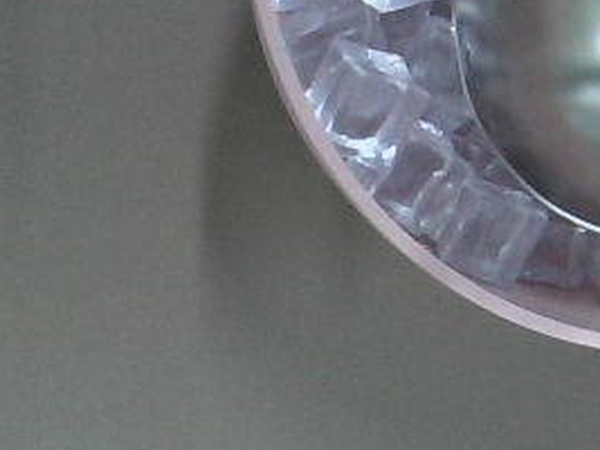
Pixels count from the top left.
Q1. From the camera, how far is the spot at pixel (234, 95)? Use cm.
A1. About 31.9 cm.

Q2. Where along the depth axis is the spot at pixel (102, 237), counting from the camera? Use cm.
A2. About 31.0 cm.

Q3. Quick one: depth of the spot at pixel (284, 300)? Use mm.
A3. About 323 mm.

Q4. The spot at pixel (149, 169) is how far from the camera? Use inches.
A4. About 12.3 in.

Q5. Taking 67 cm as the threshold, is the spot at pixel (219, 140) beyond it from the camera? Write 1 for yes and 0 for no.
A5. 0

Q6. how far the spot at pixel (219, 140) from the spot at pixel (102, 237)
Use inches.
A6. About 1.8 in.

